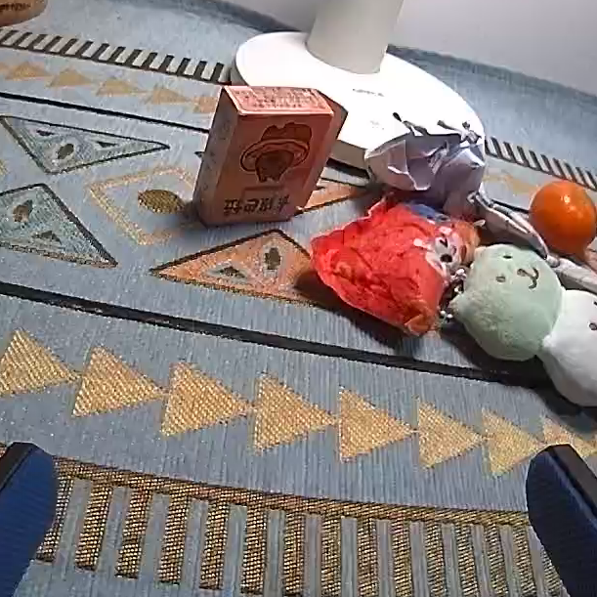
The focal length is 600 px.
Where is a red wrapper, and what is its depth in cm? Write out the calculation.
Position in the image: (389, 265)
Endpoints: (334, 229), (447, 282)
Apparent size = √((447 - 334)² + (282 - 229)²) = 125 px
True size ≈ 4.9 cm
Distance = focal length × true size / apparent size = 600 × 4.9 / 125 = 23.5 cm
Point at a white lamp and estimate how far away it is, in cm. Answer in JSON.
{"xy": [340, 58], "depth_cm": 35.9}
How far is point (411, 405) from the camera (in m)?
0.200
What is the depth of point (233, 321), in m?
0.208
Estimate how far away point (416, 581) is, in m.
0.152
